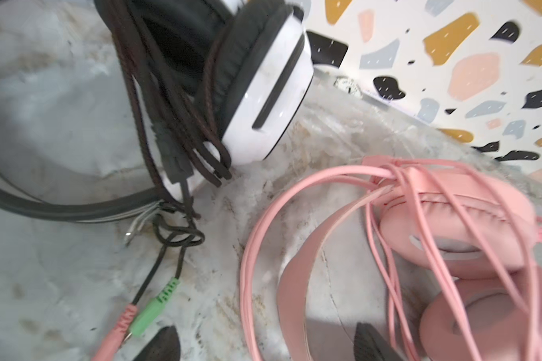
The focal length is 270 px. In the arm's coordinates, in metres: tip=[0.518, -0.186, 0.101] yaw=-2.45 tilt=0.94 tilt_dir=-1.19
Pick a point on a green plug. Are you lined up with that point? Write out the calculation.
Green plug: pixel (152, 310)
Where the gripper would land if it went straight down: (210, 333)
Error right in the picture ≈ -0.037 m
Error up in the picture ≈ 0.013 m
Picture right, in the arm's axes = (cos(yaw), sin(yaw)) = (cos(-2.45), sin(-2.45)) = (-0.770, -0.638)
Picture up, in the arm's axes = (-sin(yaw), cos(yaw)) = (0.638, -0.770)
Move = error right · picture right + error up · picture up = -0.037 · (-0.770, -0.638) + 0.013 · (0.638, -0.770) = (0.037, 0.014) m
Goal = tip + move = (0.518, -0.186) + (0.037, 0.014) = (0.555, -0.172) m
Distance to move = √(0.037² + 0.014²) = 0.040 m
Lined up (within 0.02 m)? 0.040 ≥ 0.02, so no
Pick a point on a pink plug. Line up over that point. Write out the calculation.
Pink plug: pixel (107, 350)
Where the gripper would land if it went straight down: (210, 333)
Error right in the picture ≈ -0.056 m
Error up in the picture ≈ -0.005 m
Picture right, in the arm's axes = (cos(yaw), sin(yaw)) = (cos(-2.45), sin(-2.45)) = (-0.770, -0.638)
Picture up, in the arm's axes = (-sin(yaw), cos(yaw)) = (0.638, -0.770)
Move = error right · picture right + error up · picture up = -0.056 · (-0.770, -0.638) + (-0.005) · (0.638, -0.770) = (0.040, 0.040) m
Goal = tip + move = (0.518, -0.186) + (0.040, 0.040) = (0.558, -0.146) m
Distance to move = √(0.040² + 0.040²) = 0.057 m
Lined up before the move (within 0.02 m)? 0.057 ≥ 0.02, so no
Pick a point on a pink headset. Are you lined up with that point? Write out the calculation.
Pink headset: pixel (512, 338)
Where the gripper would land if it went straight down: (210, 333)
Error right in the picture ≈ 0.154 m
Error up in the picture ≈ -0.004 m
Picture right, in the arm's axes = (cos(yaw), sin(yaw)) = (cos(-2.45), sin(-2.45)) = (-0.770, -0.638)
Picture up, in the arm's axes = (-sin(yaw), cos(yaw)) = (0.638, -0.770)
Move = error right · picture right + error up · picture up = 0.154 · (-0.770, -0.638) + (-0.004) · (0.638, -0.770) = (-0.121, -0.095) m
Goal = tip + move = (0.518, -0.186) + (-0.121, -0.095) = (0.397, -0.281) m
Distance to move = √((-0.121)² + (-0.095)²) = 0.154 m
Lined up (within 0.02 m)? 0.154 ≥ 0.02, so no
